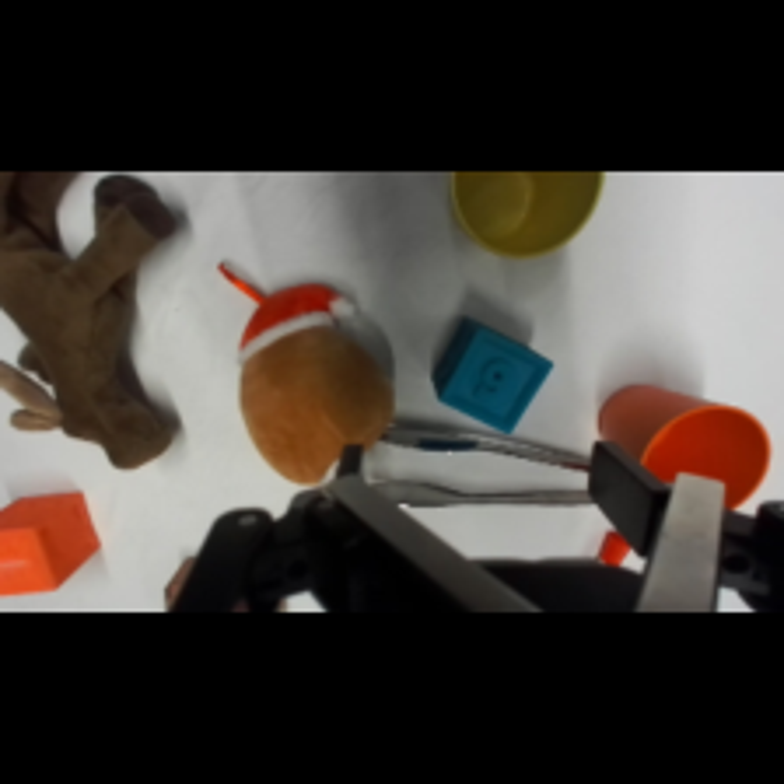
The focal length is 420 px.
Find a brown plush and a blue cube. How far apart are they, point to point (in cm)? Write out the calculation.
Brown plush: at (89, 316), depth ≈ 26.7 cm
Blue cube: at (491, 372), depth ≈ 27.3 cm
Difference in the image plane ≈ 25.8 cm
Depth difference = 27.3 − 26.7 = 0.6 cm
Distance = √(difference in the image plane² + depth difference²) = √(25.8² + 0.6²) = 25.8 cm
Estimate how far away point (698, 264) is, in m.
0.300
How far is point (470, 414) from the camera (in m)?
0.283
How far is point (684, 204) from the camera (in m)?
0.290
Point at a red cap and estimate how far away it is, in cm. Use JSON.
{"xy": [292, 306], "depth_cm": 27.6}
